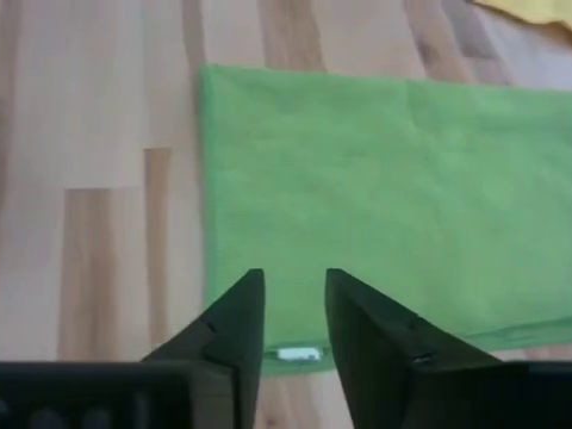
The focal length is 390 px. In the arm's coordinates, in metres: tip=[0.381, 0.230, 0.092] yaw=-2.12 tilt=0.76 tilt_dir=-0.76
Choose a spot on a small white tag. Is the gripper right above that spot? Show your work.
Small white tag: pixel (297, 353)
Spot straight below the gripper: (239, 323)
Gap right in the image ~ 0.030 m
Gap up in the image ~ -0.015 m
Image right, in the arm's axes = (cos(yaw), sin(yaw)) = (cos(-2.12), sin(-2.12)) = (-0.522, -0.853)
Image up, in the arm's axes = (-sin(yaw), cos(yaw)) = (0.853, -0.522)
Move = gap right * image right + gap up * image up = 0.030 * (-0.522, -0.853) + (-0.015) * (0.853, -0.522) = (-0.028, -0.018) m
Goal = tip + move = (0.381, 0.230) + (-0.028, -0.018) = (0.353, 0.212) m
Length of the move = sqrt((-0.028)**2 + (-0.018)**2) = 0.033 m
Lined up (within 0.02 m)? 0.033 >= 0.02, so no
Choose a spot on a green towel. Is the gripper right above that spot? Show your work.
Green towel: pixel (416, 184)
Spot straight below the gripper: (239, 323)
Gap right in the image ~ 0.121 m
Gap up in the image ~ 0.095 m
Image right, in the arm's axes = (cos(yaw), sin(yaw)) = (cos(-2.12), sin(-2.12)) = (-0.522, -0.853)
Image up, in the arm's axes = (-sin(yaw), cos(yaw)) = (0.853, -0.522)
Move = gap right * image right + gap up * image up = 0.121 * (-0.522, -0.853) + 0.095 * (0.853, -0.522) = (0.018, -0.153) m
Goal = tip + move = (0.381, 0.230) + (0.018, -0.153) = (0.399, 0.077) m
Length of the move = sqrt(0.018**2 + (-0.153)**2) = 0.154 m
Lined up (within 0.02 m)? 0.154 >= 0.02, so no
